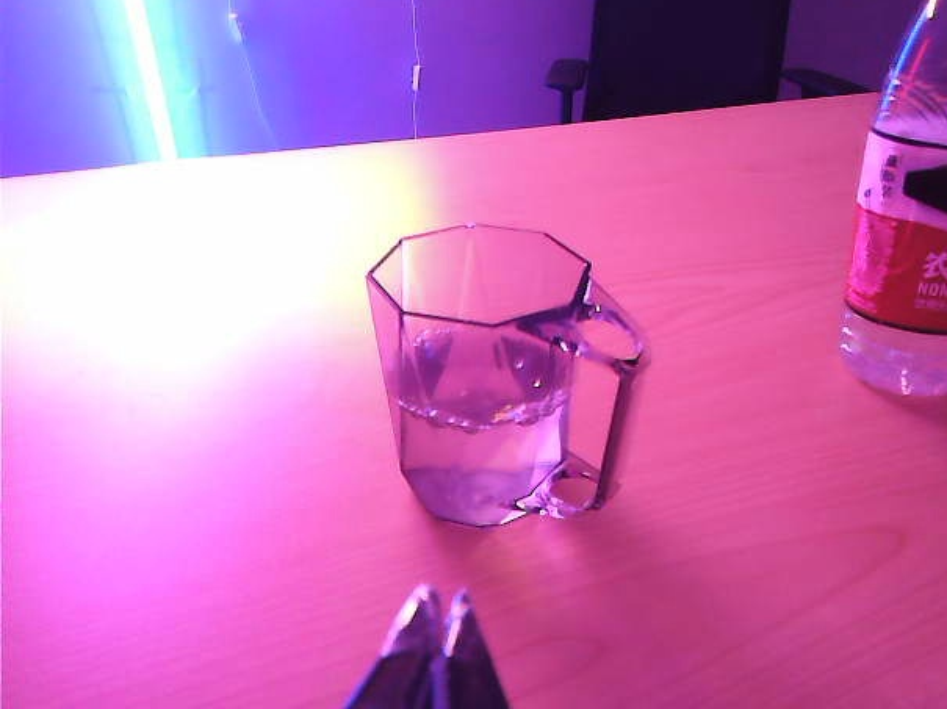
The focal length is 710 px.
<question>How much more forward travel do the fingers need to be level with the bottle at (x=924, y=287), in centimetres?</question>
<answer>23.9</answer>
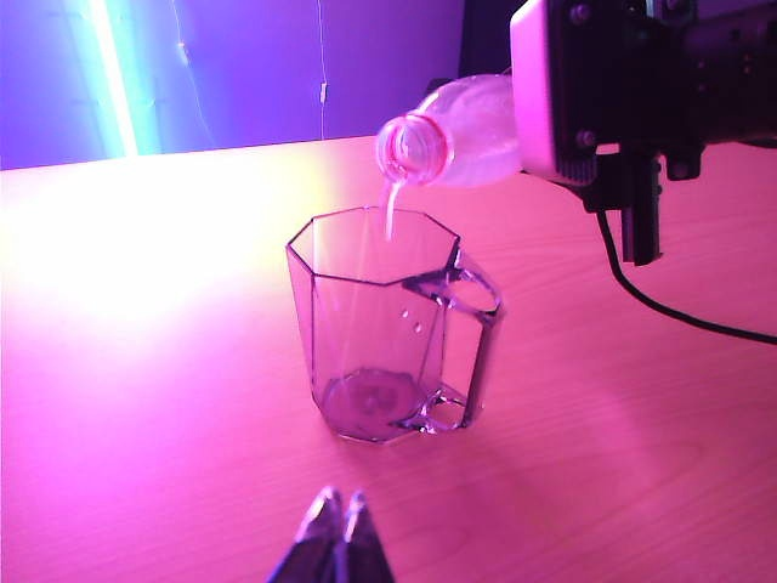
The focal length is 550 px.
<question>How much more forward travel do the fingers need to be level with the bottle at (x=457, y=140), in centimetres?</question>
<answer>19.7</answer>
